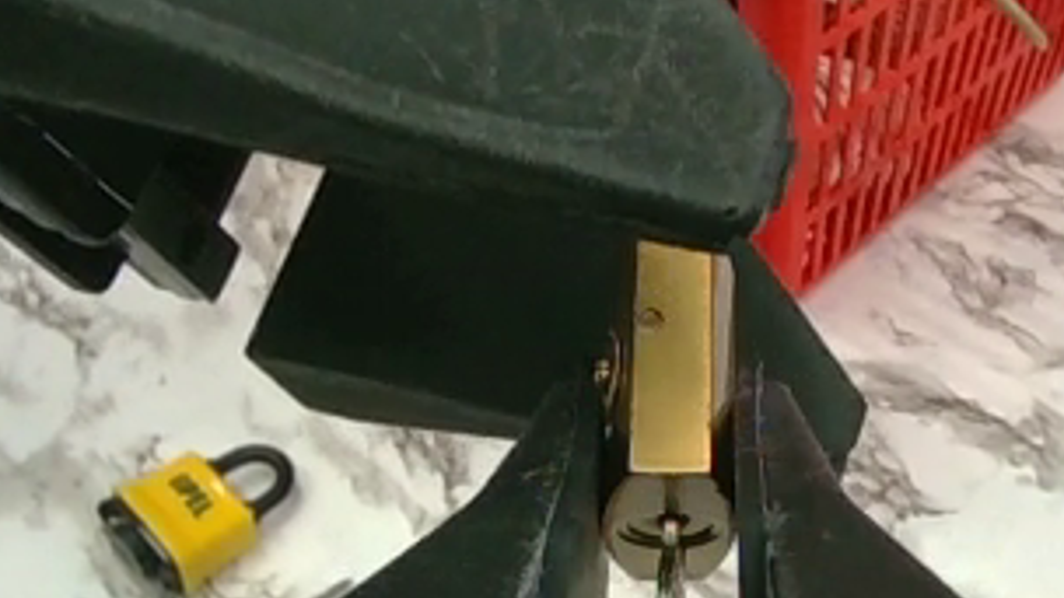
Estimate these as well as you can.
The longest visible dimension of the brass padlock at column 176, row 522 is 0.070 m.
